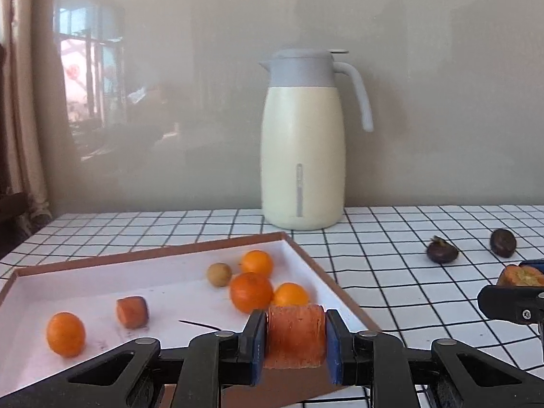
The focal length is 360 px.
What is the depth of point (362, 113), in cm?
51.9
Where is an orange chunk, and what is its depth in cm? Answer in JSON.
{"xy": [295, 334], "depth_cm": 12.8}
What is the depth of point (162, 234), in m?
0.541
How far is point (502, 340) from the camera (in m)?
0.294
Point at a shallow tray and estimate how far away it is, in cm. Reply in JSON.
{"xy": [20, 328], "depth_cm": 29.0}
